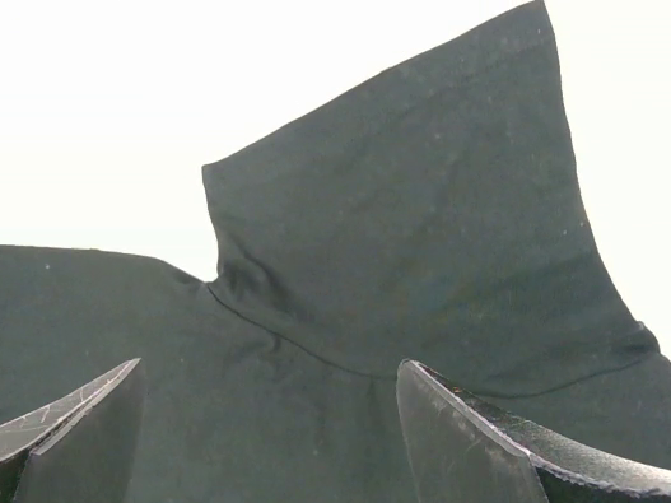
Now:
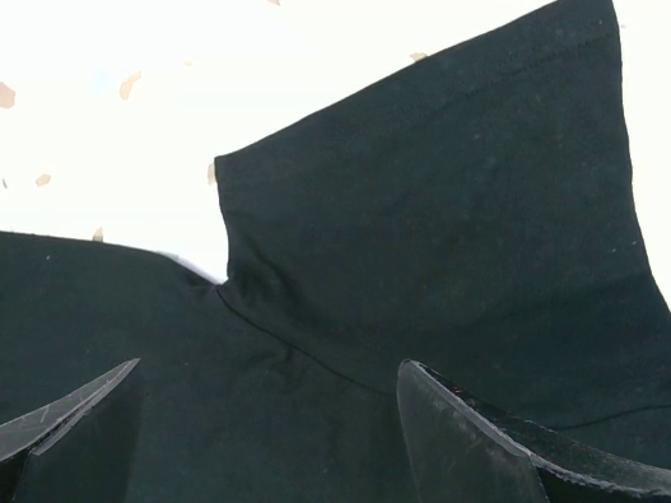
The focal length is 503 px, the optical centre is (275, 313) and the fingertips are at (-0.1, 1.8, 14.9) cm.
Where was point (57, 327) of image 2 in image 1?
[58, 333]
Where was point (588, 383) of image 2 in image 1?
[549, 353]
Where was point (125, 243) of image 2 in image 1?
[120, 250]
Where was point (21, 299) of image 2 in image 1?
[22, 308]
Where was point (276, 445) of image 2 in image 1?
[269, 431]
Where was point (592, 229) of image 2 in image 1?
[545, 215]
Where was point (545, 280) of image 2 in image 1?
[506, 263]
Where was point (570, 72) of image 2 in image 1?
[515, 75]
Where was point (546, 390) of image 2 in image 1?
[512, 362]
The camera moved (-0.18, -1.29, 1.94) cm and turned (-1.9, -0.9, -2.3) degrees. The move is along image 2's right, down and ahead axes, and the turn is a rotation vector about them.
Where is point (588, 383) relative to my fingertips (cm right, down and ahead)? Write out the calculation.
Match in image 1: (549, 353)
Lens distortion: small
With the camera's turn undone = (549, 353) rotated by (1.9, 0.9, 2.3) degrees = (557, 348)
Parallax in y = 348 - 383 = -35 px
Pixels from centre = 348 - 313 = 35 px
Depth = (focal length * move down - pixels from centre * move ahead) / parallax = (503 * (-1.29) - 35 * 1.94) / (-35) = (-648.87 - 67.9) / (-35) = -716.77 / (-35) = 20.5 cm
Right of the camera: about 13.0 cm
Down from the camera: about 2.9 cm
From the fingertips = (right, down, depth) - fingertips = (13.0, 2.9, 20.5) - (-0.1, 1.8, 14.9) = (13.1, 1.1, 5.6) cm
Would closing now pinch that exact spot? no
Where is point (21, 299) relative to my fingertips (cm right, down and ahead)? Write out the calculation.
Match in image 1: (22, 308)
Lens distortion: small
With the camera's turn undone = (22, 308) rotated by (1.9, 0.9, 2.3) degrees = (32, 281)
Parallax in y = 281 - 299 = -18 px
Pixels from centre = 281 - 313 = -32 px
Depth = (focal length * move down - pixels from centre * move ahead) / parallax = (503 * (-1.29) - (-32) * 1.94) / (-18) = (-648.87 - (-62.08)) / (-18) = -586.79 / (-18) = 32.6 cm
Right of the camera = (x - centre x) * depth / focal length = (21 - 275) * 32.6 / 503 = -16.5 cm
Down from the camera = (y - centre y) * depth / focal length = (299 - 313) * 32.6 / 503 = -0.9 cm
From the fingertips = (right, down, depth) - fingertips = (-16.5, -0.9, 32.6) - (-0.1, 1.8, 14.9) = (-16.4, -2.7, 17.7) cm
Would closing now pinch that exact spot? no
